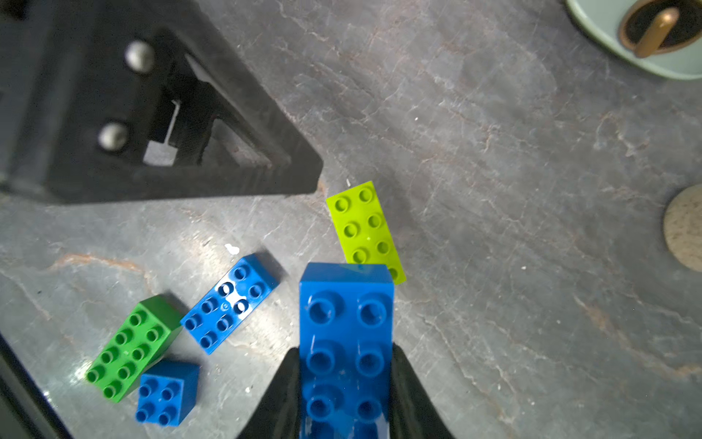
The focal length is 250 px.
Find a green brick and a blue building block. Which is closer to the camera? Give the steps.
Green brick: at (354, 206), depth ≈ 15.9 cm
Blue building block: at (347, 295), depth ≈ 8.2 cm
Compare the depths: 8.2 < 15.9
Answer: blue building block
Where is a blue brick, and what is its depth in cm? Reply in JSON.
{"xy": [169, 381], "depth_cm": 17.8}
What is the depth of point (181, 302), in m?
0.20
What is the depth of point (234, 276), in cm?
17.3
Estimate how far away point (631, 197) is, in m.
0.19
